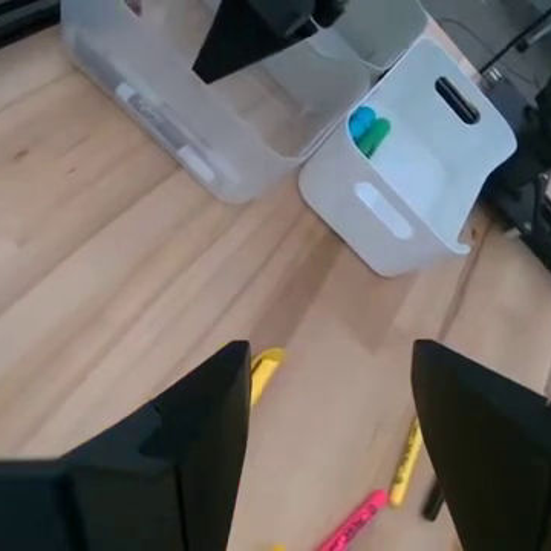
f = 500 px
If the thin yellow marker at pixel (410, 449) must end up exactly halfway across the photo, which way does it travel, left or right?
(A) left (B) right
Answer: A
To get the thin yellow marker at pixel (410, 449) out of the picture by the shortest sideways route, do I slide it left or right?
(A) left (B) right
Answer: B
